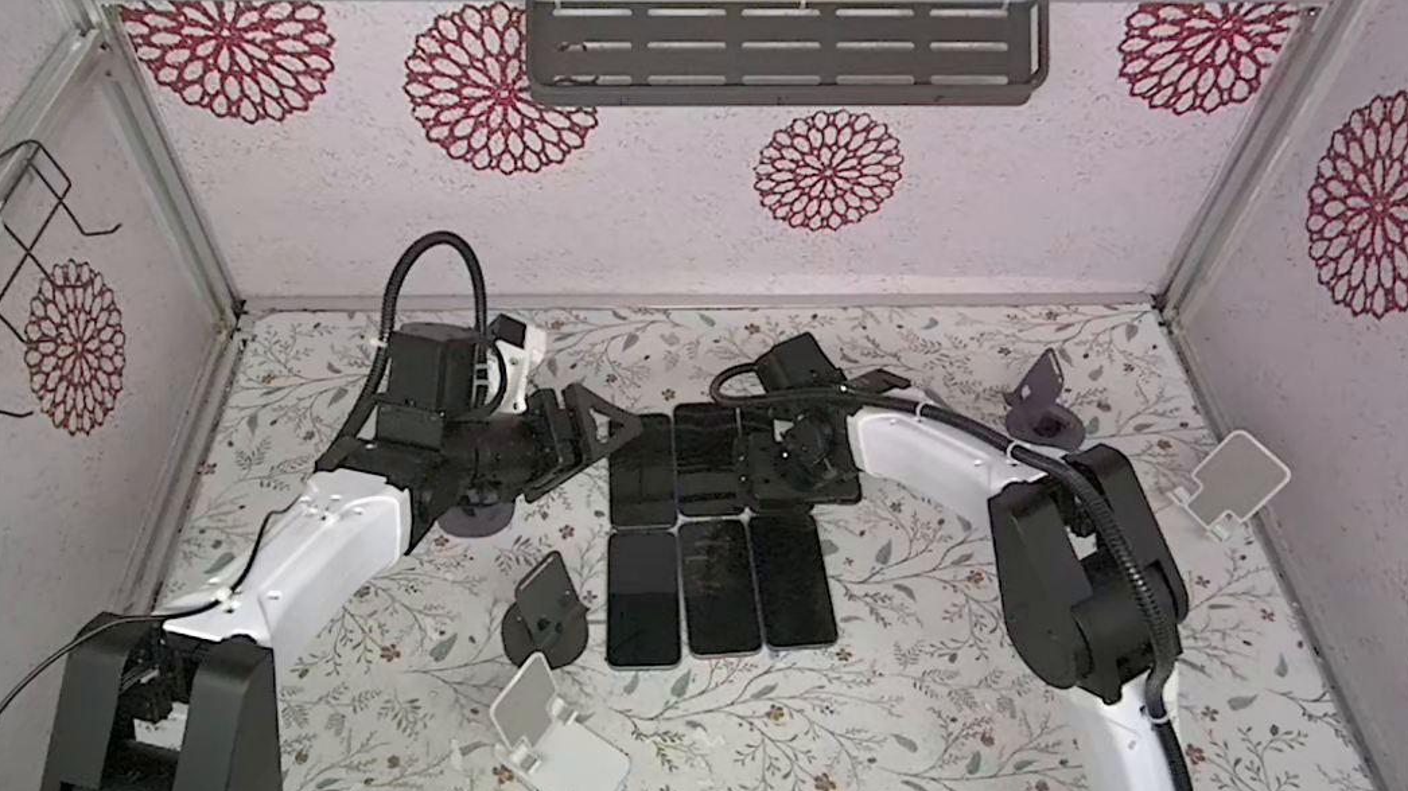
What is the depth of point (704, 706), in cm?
91.9
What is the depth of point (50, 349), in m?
0.93
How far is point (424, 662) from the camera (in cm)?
94.1
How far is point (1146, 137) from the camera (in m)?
1.12
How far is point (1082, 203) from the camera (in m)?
1.18
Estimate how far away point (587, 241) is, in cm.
119.9
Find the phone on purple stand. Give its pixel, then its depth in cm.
(641, 483), 108.0 cm
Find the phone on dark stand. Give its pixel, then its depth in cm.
(642, 561), 100.1 cm
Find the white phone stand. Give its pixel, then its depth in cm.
(583, 768), 87.4 cm
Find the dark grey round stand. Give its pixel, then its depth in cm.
(549, 618), 91.0 cm
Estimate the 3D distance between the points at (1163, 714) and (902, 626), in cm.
35.5
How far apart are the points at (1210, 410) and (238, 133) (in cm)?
116.6
